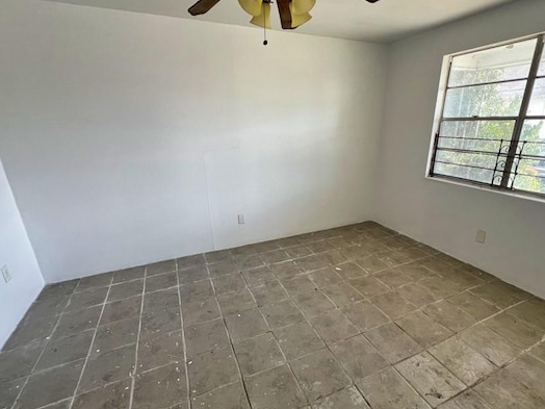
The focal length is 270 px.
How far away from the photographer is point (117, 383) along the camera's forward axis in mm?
1583

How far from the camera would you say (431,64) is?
2.81 meters

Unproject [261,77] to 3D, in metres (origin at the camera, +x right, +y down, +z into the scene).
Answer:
(-0.10, -1.34, 2.87)

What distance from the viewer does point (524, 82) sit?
2145 mm

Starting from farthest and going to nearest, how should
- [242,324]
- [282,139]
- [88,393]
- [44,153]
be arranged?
[282,139]
[44,153]
[242,324]
[88,393]

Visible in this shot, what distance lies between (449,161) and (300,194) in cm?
174

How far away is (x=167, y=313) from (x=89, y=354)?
1.71 feet

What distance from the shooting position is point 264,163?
10.2 feet

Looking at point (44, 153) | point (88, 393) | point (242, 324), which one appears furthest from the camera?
point (44, 153)

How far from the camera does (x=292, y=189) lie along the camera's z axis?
3.34 meters

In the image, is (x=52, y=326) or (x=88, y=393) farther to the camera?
(x=52, y=326)

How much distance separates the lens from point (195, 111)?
107 inches

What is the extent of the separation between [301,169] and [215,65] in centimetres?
145

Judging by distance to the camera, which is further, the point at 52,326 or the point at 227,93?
the point at 227,93

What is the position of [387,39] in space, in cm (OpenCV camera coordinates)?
(137, -195, 310)

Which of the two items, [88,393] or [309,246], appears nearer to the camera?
[88,393]

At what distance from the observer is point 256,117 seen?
2.95 metres

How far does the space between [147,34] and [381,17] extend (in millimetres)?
2085

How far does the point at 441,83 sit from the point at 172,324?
345 centimetres

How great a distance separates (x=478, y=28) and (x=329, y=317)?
286 cm

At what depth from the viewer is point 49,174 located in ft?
7.99

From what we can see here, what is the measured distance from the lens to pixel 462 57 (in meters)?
2.65

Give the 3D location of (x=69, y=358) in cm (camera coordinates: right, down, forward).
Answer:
(-132, 101, 180)
